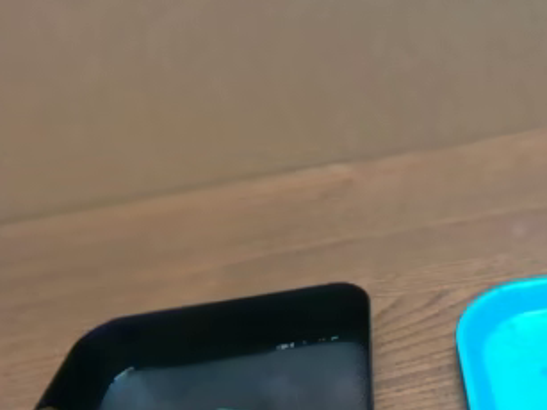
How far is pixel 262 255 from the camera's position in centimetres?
49.5

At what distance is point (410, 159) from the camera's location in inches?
23.20

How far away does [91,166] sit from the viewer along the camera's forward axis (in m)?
0.678

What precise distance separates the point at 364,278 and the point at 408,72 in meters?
0.250

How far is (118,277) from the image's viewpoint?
0.533 meters

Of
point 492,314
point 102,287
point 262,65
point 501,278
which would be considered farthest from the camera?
point 262,65

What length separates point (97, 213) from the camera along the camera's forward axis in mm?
685

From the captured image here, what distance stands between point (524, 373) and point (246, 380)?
0.539ft

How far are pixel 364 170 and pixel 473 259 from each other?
211 millimetres

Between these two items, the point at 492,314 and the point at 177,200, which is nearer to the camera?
the point at 492,314

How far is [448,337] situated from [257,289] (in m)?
0.162

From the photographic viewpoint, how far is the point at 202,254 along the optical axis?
0.527m

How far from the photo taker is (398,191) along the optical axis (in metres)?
0.532

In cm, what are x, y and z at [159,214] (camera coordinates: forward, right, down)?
(63.2, -11.7, 1.1)

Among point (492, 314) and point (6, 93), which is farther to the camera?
point (6, 93)

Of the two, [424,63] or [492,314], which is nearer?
[492,314]

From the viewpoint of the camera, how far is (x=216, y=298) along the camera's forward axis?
45.7 centimetres

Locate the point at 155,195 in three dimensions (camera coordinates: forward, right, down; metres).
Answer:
(0.681, -0.130, -0.010)

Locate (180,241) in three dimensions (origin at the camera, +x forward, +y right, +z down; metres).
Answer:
(0.562, -0.085, 0.035)

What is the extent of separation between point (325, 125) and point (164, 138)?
174 millimetres

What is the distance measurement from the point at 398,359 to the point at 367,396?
3.6cm

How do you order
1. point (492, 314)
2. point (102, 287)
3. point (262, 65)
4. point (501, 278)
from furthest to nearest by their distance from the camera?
point (262, 65) → point (102, 287) → point (501, 278) → point (492, 314)

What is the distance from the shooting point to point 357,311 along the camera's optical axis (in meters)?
0.348
